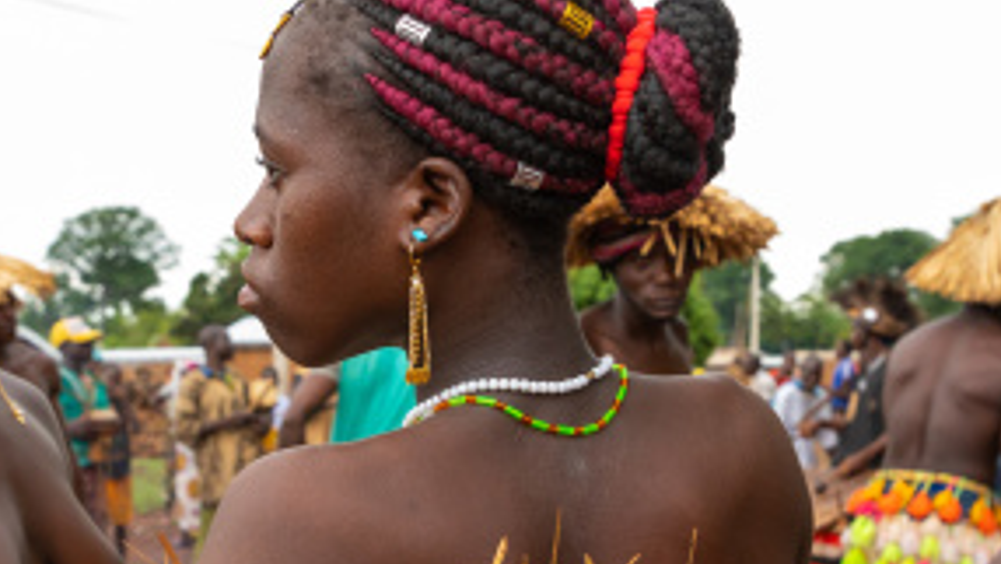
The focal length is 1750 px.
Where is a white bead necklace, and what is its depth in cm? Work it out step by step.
Pixel: (512, 387)
Edge pixels: (407, 415), (614, 366)
Apparent span = √((614 − 407)² + (415 − 366)²) = 213 px
True span ≈ 12.6 cm
Distance from the camera = focal length × true span ÷ apparent span = 1750 × 12.6 ÷ 213 = 103.5 cm
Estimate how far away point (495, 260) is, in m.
1.053
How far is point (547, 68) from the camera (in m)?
1.024
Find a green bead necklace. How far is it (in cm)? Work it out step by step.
Pixel: (544, 425)
Edge pixels: (428, 411), (617, 411)
Apparent span = 617 − 428 = 189 px
True span ≈ 11.1 cm
Distance from the camera = focal length × true span ÷ apparent span = 1750 × 11.1 ÷ 189 = 102.8 cm
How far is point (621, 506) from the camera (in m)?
1.027
